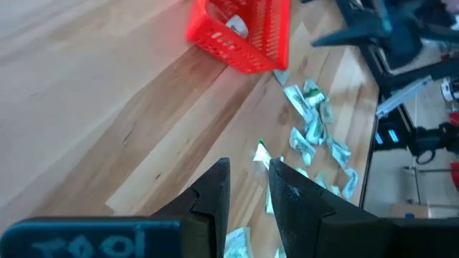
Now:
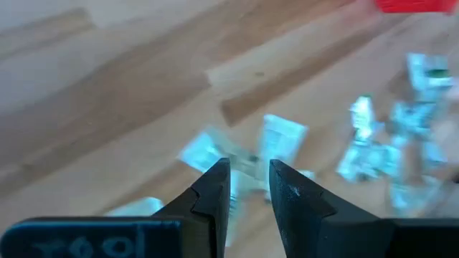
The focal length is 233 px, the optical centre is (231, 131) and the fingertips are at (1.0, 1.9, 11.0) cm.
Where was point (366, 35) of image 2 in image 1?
[244, 91]
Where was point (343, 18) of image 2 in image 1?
[221, 87]
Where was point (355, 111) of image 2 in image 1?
[257, 160]
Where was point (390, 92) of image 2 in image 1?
[282, 125]
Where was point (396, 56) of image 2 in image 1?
[273, 97]
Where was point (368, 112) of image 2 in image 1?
[268, 155]
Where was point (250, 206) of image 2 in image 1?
out of view
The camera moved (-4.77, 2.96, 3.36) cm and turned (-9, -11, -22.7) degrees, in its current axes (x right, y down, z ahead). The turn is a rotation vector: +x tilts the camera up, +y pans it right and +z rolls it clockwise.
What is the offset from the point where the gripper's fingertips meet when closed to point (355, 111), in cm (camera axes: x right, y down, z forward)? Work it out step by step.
Same point in image 1: (257, 160)
Lens distortion: small
Without the rotation = (257, 160) rotated by (9, 11, 22.7) degrees = (296, 141)
Disparity in x = 296 - 355 = -59 px
Pixels from centre = 296 - 231 = 65 px
Depth = (focal length * move right - pixels from centre * move ahead) / disparity = (233 * (-4.77) - 65 * 3.36) / (-59) = (-1111.41 - 218.4) / (-59) = -1329.81 / (-59) = 22.5 cm
Right of the camera = (x - centre x) * depth / focal length = (355 - 231) * 22.5 / 233 = 12.0 cm
Down from the camera = (y - centre y) * depth / focal length = (111 - 131) * 22.5 / 233 = -1.9 cm
From the fingertips = (right, down, depth) - fingertips = (12.0, -1.9, 22.5) - (1.0, 1.9, 11.0) = (11.0, -3.8, 11.5) cm
Between the fingers? no
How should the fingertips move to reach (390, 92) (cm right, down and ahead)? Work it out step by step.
Same point in image 1: (282, 125)
Lens distortion: small
Without the rotation = (282, 125) rotated by (9, 11, 22.7) degrees = (337, 118)
Disparity in x = 337 - 390 = -53 px
Pixels from centre = 337 - 231 = 106 px
Depth = (focal length * move right - pixels from centre * move ahead) / disparity = (233 * (-4.77) - 106 * 3.36) / (-53) = (-1111.41 - 356.16) / (-53) = -1467.57 / (-53) = 27.7 cm
Right of the camera ≈ 19.2 cm
Down from the camera ≈ -4.7 cm
From the fingertips = (right, down, depth) - fingertips = (19.2, -4.7, 27.7) - (1.0, 1.9, 11.0) = (18.2, -6.6, 16.7) cm
Between the fingers? no
